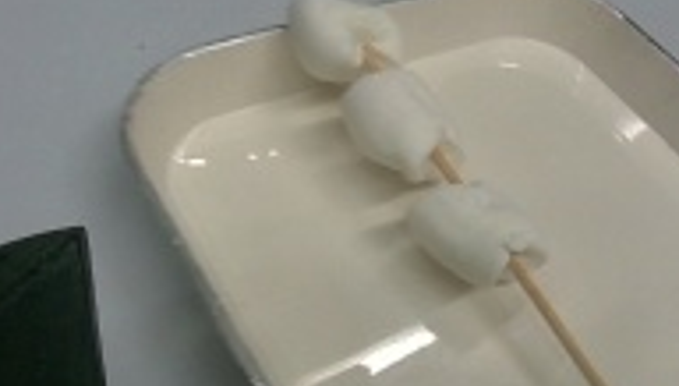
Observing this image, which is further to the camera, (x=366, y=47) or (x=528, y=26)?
(x=528, y=26)

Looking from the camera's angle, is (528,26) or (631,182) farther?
(528,26)

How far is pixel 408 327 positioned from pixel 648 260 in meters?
0.07

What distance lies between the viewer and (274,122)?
202 millimetres

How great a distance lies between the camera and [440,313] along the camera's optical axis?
6.71 inches

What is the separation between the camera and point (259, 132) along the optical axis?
0.20 meters

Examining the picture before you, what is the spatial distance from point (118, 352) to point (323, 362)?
4.1 centimetres

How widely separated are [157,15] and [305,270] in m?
0.10

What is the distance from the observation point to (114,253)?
172 millimetres

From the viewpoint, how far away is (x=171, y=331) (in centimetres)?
16.1

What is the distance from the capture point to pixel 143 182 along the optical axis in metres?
0.16

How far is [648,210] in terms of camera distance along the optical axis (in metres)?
0.20

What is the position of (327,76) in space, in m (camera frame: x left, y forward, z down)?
(0.003, 0.201, -0.030)

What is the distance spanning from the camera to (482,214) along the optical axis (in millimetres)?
172

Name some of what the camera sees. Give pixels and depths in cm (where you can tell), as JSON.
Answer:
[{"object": "tray", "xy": [235, 320]}, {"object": "wooden skewer", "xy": [585, 373], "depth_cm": 16.0}]

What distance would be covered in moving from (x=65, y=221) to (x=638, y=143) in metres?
0.15

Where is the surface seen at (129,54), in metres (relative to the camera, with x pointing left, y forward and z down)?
(0.056, 0.214, -0.037)
